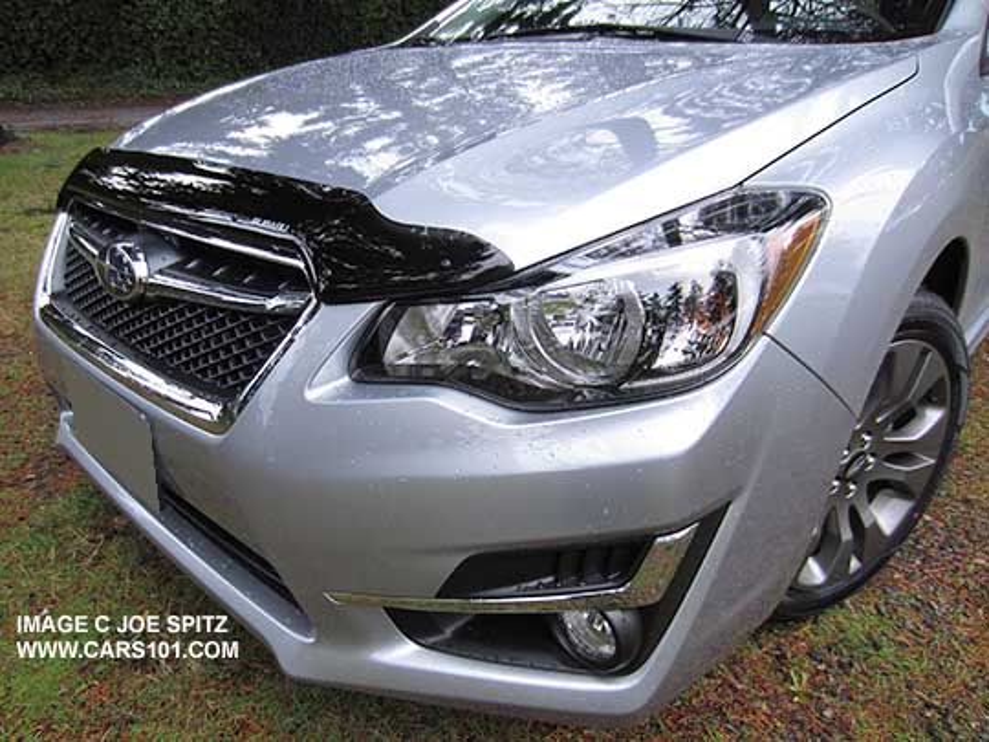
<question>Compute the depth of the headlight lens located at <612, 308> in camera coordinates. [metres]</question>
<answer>1.801 metres</answer>
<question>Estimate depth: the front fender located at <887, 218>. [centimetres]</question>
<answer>196.5 centimetres</answer>
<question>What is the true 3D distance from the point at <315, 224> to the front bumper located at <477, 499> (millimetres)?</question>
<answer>474 millimetres</answer>
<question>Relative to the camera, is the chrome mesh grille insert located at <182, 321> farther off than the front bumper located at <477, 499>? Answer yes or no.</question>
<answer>Yes</answer>
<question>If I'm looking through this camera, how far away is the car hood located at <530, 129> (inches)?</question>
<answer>81.7 inches</answer>
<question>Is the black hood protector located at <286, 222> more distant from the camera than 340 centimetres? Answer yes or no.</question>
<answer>No</answer>
